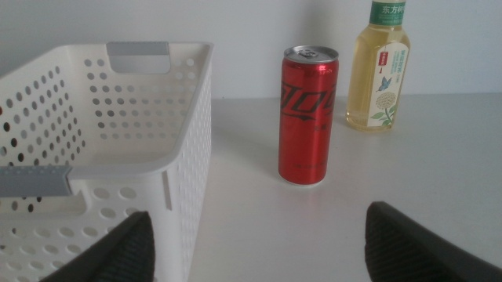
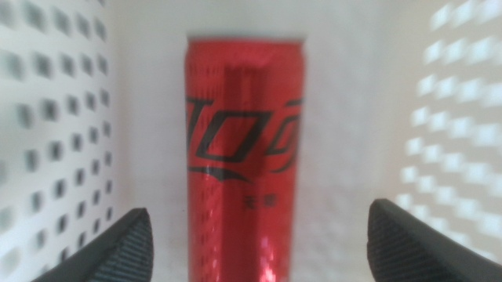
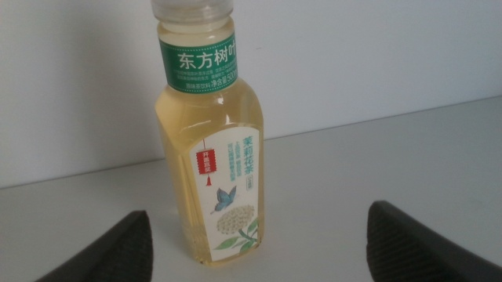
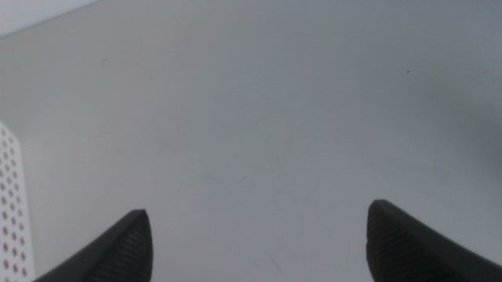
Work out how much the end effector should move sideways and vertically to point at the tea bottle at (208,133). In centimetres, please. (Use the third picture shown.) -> Depth aside, aligning with the tea bottle at (208,133) needs a move of 2.7 cm left and 0.6 cm up.
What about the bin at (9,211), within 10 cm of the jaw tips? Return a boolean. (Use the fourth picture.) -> false
